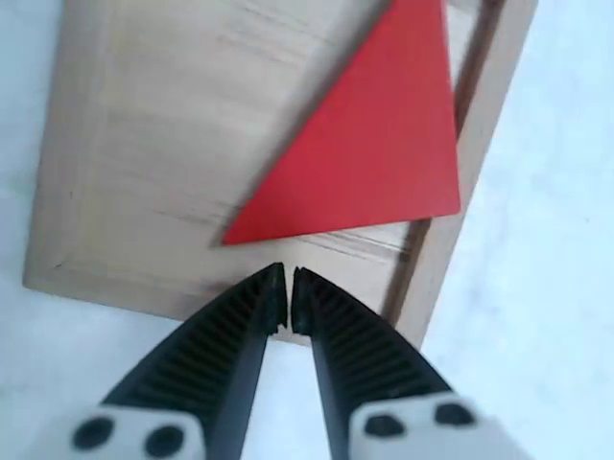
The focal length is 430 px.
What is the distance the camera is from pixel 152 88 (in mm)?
126

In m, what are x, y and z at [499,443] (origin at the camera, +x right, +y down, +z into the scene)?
(0.029, 0.034, 0.070)

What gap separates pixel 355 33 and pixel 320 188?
1.84 inches

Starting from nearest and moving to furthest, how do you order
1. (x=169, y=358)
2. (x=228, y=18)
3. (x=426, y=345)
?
(x=169, y=358) < (x=228, y=18) < (x=426, y=345)

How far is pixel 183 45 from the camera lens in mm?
125

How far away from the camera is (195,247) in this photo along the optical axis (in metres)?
0.13

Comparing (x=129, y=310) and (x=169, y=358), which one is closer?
(x=169, y=358)

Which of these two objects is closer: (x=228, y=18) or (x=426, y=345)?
(x=228, y=18)

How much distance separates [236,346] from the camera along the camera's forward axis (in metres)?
0.10

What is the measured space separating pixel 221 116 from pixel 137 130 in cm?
2.5

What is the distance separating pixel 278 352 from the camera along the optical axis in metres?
0.14

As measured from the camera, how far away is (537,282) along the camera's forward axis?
0.476 ft

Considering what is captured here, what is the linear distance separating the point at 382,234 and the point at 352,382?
0.06 m

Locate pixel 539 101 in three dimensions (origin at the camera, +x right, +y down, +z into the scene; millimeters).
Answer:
(69, -41, 136)

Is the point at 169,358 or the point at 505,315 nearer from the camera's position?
the point at 169,358

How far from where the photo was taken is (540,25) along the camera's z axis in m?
0.13

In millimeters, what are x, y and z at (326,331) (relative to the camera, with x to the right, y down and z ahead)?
(2, 24, 103)

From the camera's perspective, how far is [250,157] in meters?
0.13

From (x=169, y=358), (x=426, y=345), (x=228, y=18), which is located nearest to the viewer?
(x=169, y=358)

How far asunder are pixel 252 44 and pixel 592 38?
0.10 meters

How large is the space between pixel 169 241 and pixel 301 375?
6.1 centimetres

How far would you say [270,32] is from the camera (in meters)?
0.13

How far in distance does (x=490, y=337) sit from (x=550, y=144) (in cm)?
6.6
